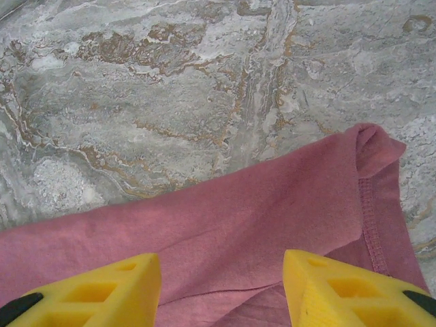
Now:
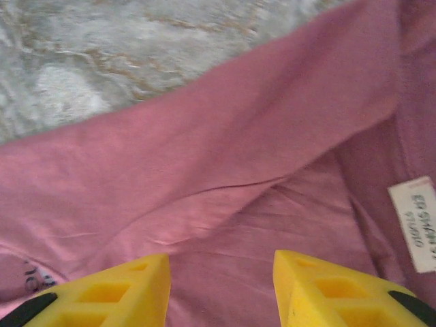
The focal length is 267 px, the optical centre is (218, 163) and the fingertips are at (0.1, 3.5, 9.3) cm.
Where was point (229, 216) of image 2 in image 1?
[230, 311]
